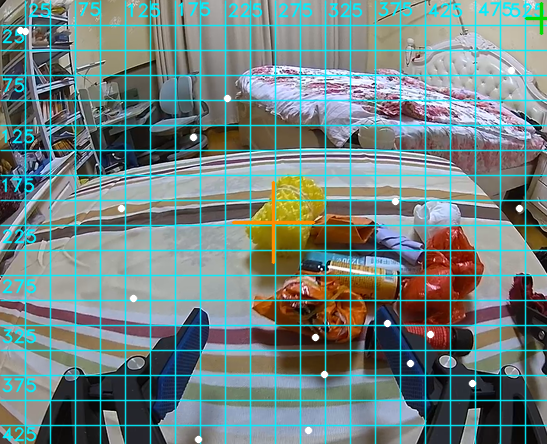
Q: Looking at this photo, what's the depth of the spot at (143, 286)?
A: Around 7.5 inches.
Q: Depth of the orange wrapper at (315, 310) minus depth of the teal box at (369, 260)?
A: Around -2.0 inches.
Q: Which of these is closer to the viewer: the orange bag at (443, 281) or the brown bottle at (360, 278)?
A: The orange bag.
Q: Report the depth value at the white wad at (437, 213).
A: Around 7.2 inches.
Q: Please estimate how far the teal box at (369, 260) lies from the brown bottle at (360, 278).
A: Around 1.1 inches.
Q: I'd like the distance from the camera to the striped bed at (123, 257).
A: Around 8.8 inches.
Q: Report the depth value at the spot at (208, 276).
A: Around 7.7 inches.
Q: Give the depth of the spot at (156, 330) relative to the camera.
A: Around 6.1 inches.
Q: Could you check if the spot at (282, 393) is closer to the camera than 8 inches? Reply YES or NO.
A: YES.
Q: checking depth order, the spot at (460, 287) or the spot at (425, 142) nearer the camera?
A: The spot at (460, 287).
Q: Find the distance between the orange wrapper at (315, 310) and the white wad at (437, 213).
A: Around 5.6 inches.
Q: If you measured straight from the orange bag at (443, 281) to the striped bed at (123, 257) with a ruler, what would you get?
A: Around 10.9 inches.
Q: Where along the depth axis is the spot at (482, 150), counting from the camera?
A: Around 28.4 inches.
